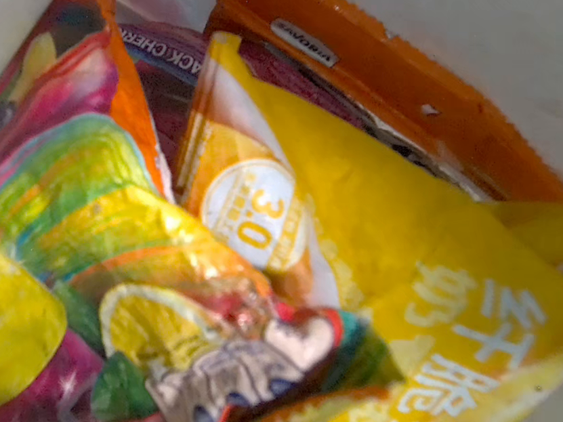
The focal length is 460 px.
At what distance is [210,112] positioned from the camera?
0.113m

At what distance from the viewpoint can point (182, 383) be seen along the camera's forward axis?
97mm

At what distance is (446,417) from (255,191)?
7.2 centimetres

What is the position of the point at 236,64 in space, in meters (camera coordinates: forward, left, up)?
(0.116, 0.012, 0.034)

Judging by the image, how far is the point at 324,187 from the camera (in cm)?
12.6

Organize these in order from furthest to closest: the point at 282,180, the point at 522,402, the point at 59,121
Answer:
1. the point at 522,402
2. the point at 282,180
3. the point at 59,121

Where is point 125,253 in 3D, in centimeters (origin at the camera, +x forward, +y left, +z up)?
(9.7, 3.4, -0.9)

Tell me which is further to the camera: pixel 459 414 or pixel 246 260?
pixel 459 414

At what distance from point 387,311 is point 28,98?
99mm

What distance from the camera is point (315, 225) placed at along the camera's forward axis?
0.122 metres

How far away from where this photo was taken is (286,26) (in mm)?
147

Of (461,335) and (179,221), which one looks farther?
(461,335)

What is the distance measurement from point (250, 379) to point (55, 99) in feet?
0.238

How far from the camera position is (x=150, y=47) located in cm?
12.1

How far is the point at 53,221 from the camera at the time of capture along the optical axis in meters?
0.095

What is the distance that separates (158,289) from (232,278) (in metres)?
0.016

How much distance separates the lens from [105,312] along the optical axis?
96 millimetres

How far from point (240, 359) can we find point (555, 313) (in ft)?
0.255

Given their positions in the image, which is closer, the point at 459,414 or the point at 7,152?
the point at 7,152

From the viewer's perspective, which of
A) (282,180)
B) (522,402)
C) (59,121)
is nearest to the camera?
(59,121)

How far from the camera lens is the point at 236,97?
0.115 metres

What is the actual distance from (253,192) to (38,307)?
5.8 cm

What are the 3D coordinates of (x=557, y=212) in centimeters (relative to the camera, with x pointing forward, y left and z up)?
(15.0, -6.7, 0.0)
